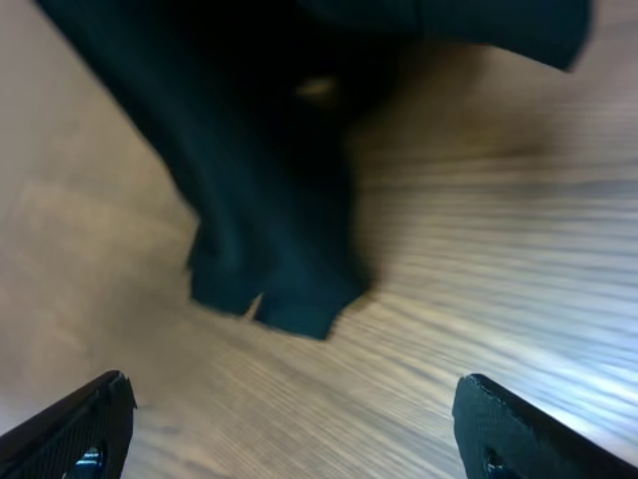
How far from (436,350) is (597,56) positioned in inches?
8.35

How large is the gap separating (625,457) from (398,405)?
11.2cm

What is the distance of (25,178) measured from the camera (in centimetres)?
77.3

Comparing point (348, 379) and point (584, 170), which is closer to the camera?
point (584, 170)

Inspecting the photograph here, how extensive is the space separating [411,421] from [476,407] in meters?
0.192

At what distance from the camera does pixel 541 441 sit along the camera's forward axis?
6.6 cm

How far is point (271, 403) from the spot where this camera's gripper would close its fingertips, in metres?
0.241

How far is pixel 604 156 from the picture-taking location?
259 mm

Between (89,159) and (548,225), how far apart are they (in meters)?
0.636

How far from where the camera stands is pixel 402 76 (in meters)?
0.363

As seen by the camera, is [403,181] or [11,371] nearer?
[403,181]

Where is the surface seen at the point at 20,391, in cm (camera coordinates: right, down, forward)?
(-37.6, 19.2, 51.7)

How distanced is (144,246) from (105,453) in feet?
1.416

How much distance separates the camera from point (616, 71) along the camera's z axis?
0.894ft

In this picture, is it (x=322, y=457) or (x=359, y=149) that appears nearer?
(x=322, y=457)

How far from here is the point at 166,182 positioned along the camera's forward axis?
19.68 inches

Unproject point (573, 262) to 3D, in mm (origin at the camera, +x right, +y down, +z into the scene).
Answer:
(141, 13, 247)

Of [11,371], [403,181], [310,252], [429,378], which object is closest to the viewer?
[429,378]

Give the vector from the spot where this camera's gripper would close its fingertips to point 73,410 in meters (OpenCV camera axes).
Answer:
(-0.035, -0.005, -0.025)

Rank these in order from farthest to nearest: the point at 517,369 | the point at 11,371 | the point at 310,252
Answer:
1. the point at 11,371
2. the point at 310,252
3. the point at 517,369

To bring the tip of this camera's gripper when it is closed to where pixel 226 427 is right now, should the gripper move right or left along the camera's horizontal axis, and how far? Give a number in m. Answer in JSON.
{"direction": "left", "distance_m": 0.066}

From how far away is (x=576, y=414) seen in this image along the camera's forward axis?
223mm

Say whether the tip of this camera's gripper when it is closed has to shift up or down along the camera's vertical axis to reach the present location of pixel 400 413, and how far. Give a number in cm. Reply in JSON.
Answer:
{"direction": "down", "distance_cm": 7.2}

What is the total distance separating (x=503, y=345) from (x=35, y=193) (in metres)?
0.773

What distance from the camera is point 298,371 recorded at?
0.316 meters

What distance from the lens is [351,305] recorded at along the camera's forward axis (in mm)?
312

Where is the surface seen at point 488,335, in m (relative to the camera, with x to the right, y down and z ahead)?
(0.098, 0.056, 0.257)
